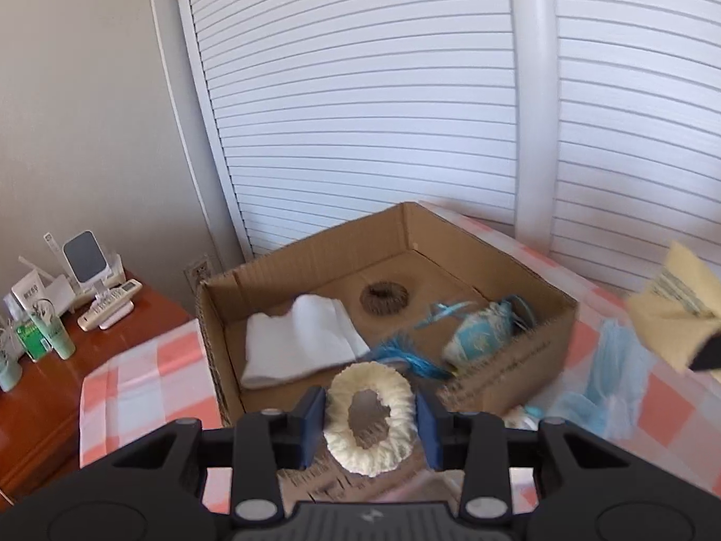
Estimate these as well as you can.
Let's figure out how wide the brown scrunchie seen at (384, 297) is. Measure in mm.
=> 49
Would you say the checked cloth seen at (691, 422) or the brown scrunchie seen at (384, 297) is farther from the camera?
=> brown scrunchie
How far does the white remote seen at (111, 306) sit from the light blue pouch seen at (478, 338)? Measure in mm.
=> 588
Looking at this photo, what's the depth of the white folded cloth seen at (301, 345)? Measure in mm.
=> 340
